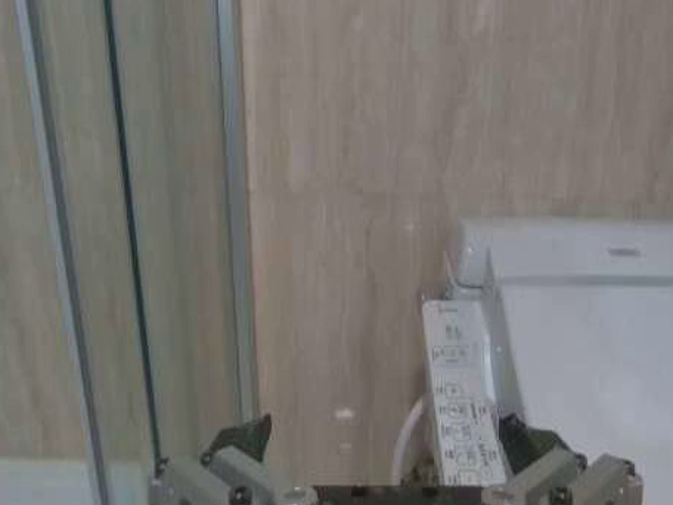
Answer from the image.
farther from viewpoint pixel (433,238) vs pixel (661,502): pixel (433,238)
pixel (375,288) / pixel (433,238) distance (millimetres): 124
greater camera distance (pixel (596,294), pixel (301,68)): pixel (301,68)
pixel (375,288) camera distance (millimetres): 864
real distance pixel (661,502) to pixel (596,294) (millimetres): 201
